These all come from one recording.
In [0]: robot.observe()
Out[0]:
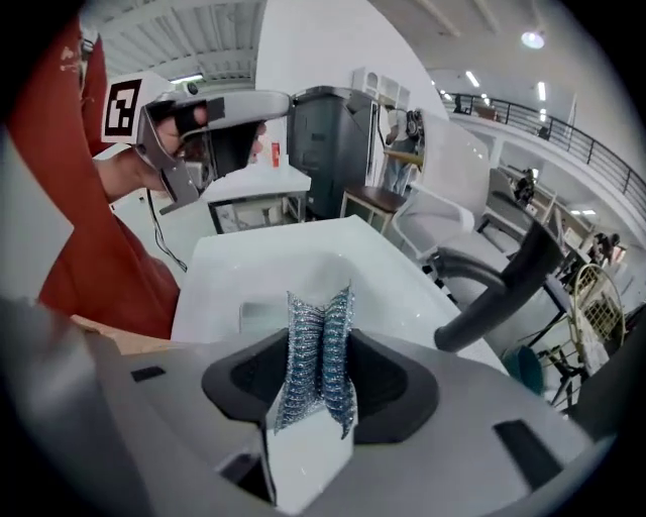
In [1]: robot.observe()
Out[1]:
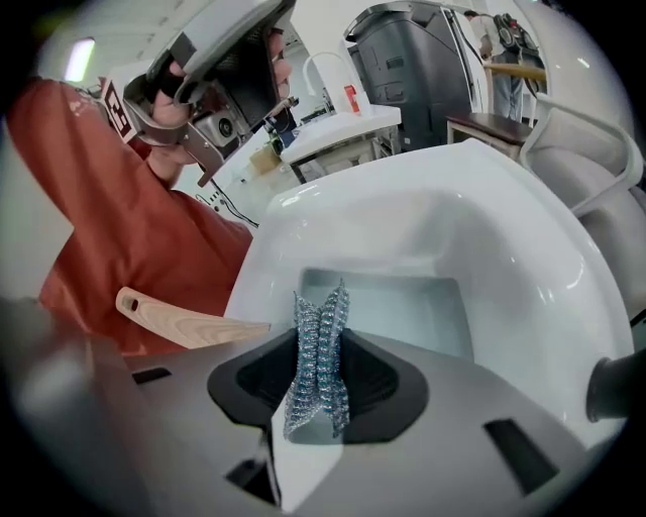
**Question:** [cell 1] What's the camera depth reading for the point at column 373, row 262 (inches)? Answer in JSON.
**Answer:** {"estimate_in": 8.1}

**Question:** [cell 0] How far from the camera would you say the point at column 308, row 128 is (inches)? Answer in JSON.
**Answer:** {"estimate_in": 33.7}

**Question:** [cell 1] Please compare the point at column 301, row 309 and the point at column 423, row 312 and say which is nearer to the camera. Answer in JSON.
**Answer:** {"estimate": "point at column 301, row 309"}

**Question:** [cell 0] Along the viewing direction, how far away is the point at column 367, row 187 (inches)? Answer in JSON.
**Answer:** {"estimate_in": 37.4}

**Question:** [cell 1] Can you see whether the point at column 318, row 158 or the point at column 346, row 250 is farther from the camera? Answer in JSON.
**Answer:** {"estimate": "point at column 318, row 158"}

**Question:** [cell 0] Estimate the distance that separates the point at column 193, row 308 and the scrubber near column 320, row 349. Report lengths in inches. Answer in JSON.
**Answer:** {"estimate_in": 7.6}

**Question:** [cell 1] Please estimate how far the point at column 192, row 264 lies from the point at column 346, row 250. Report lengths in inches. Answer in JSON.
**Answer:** {"estimate_in": 8.0}

